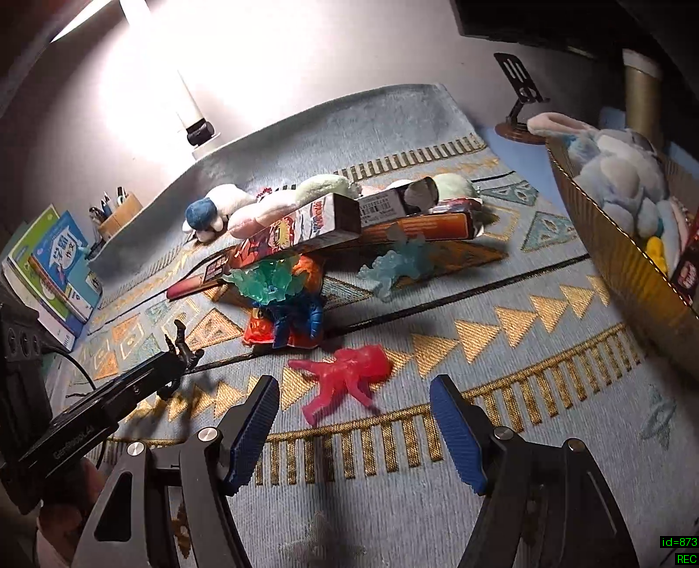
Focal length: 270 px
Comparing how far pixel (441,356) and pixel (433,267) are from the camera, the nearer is pixel (441,356).
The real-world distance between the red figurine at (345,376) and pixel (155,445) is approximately 0.170 m.
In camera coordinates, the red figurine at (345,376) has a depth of 0.132 m.
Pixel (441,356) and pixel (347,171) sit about 0.247 m from each other.
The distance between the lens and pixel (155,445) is 0.148 m.
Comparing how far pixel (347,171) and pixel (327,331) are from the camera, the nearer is pixel (327,331).
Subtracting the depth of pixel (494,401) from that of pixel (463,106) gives 0.183 m.
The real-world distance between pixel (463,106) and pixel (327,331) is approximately 0.390 m.
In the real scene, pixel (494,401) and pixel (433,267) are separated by 0.096 m, point to point.
